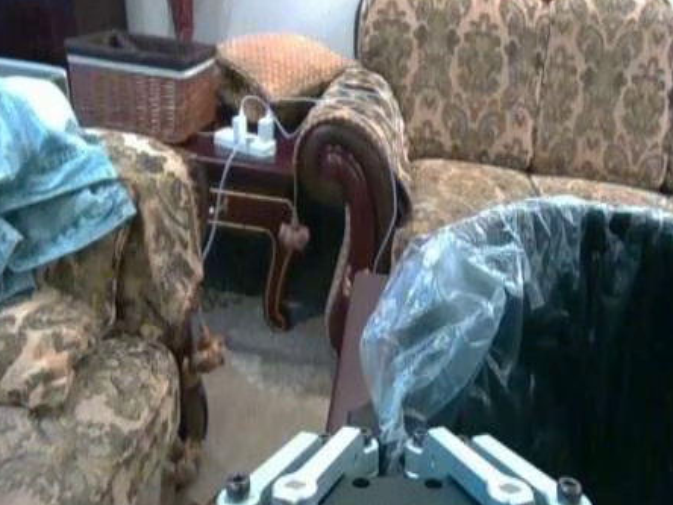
> Tell me how far into the scene the spot at pixel 270,229 sits, measured from the camera.
~169 cm
> Nearer to camera: the spot at pixel 244,29, or the spot at pixel 291,382?
The spot at pixel 291,382
> Distance from the spot at pixel 605,69 to the spot at pixel 244,29?
~155 cm
> Depth reading at the spot at pixel 170,493?
~122 cm
> i need the depth for the spot at pixel 584,343
~23 cm
> Say the depth of the spot at pixel 605,69.
~187 cm
